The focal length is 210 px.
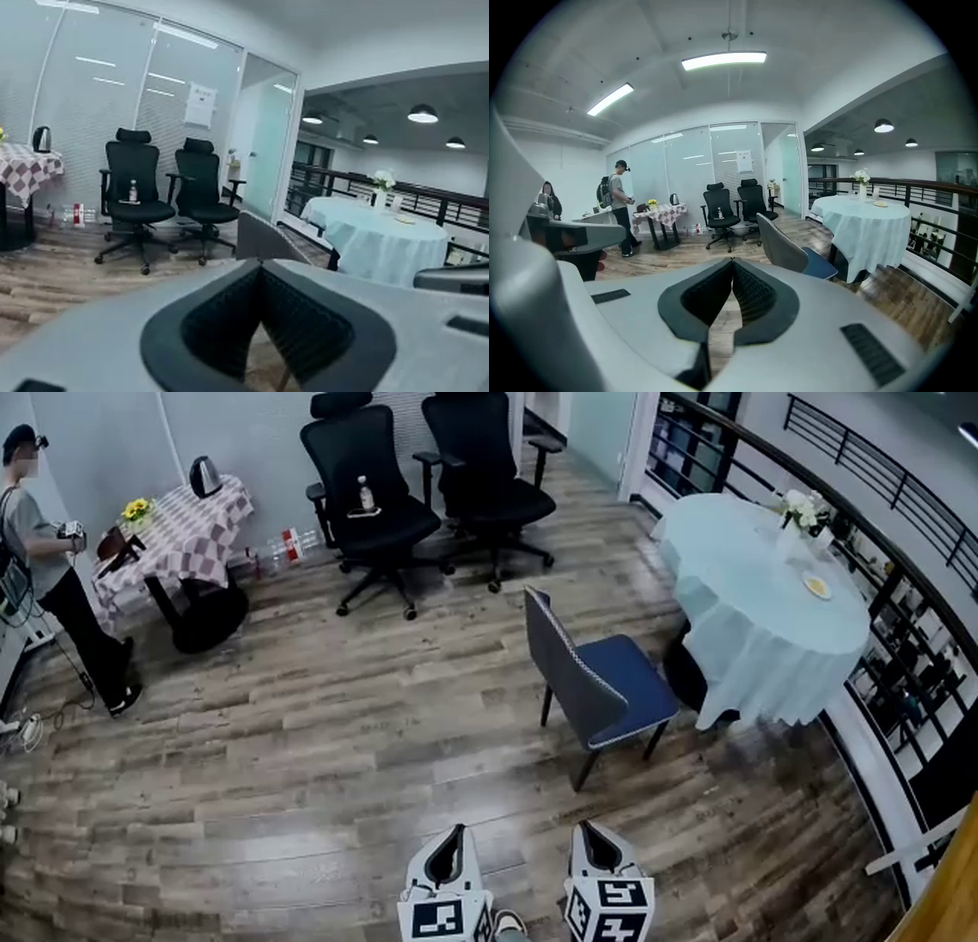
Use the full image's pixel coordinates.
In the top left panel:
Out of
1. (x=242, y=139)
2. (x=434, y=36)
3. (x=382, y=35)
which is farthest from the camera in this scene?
(x=242, y=139)

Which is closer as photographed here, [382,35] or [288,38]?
[382,35]

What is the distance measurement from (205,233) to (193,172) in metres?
0.634

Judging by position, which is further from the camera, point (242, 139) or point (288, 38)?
point (242, 139)

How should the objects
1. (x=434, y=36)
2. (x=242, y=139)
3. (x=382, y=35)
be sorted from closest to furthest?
(x=434, y=36) < (x=382, y=35) < (x=242, y=139)

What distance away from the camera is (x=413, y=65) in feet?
4.834

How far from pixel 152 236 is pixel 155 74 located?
171.6cm

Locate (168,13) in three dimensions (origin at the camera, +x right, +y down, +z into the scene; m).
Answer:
(-0.915, -2.024, 1.791)

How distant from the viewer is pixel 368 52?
1.912 metres

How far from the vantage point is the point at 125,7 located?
157.0 cm

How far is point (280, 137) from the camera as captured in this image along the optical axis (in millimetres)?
3061

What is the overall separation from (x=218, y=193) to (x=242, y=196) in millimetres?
1705

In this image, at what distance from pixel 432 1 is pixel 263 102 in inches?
113.53

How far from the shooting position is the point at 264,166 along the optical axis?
341.7 cm

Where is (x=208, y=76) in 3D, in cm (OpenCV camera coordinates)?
(-45.6, -138.0, 221.4)

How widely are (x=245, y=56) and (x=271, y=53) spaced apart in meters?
0.431

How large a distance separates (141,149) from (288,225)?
2.266m

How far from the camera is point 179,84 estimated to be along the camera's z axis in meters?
2.101

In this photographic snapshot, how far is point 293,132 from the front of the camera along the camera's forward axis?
2.974 metres

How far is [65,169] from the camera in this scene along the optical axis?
1787 mm

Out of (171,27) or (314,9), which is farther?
(314,9)

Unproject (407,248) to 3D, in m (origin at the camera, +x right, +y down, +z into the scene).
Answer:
(0.824, 0.297, 0.909)

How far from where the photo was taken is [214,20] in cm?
202.7
